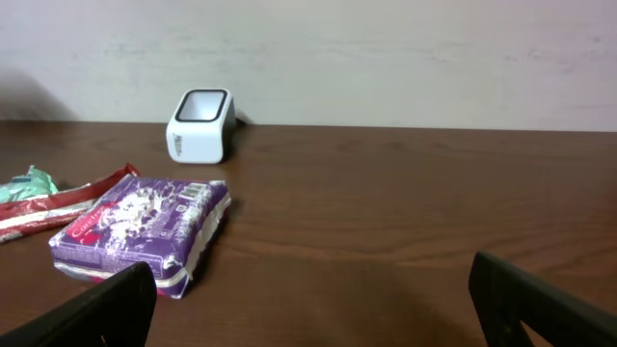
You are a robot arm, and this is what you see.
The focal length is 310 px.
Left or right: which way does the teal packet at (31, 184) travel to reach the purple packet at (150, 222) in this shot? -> right
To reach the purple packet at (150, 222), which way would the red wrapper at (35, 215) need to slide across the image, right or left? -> right
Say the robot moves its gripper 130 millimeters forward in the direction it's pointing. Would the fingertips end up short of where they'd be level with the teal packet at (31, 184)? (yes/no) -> yes
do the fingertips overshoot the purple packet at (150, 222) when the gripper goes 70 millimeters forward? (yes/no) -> no
